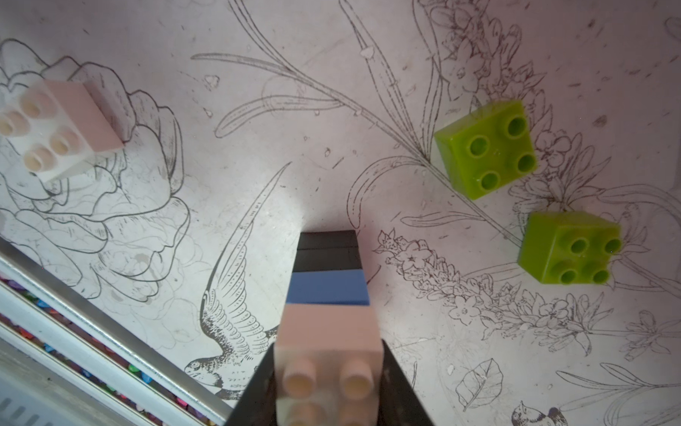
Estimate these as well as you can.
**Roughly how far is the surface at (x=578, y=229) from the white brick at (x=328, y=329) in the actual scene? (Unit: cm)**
Around 13.4 centimetres, point to point.

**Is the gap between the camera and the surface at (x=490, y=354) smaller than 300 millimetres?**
yes

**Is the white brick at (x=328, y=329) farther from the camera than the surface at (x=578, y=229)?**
no

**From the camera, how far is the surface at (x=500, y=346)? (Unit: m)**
Roughly 0.180 metres.

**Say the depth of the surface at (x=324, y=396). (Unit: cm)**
Maybe 7.6 centimetres.

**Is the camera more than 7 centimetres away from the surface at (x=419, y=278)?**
yes

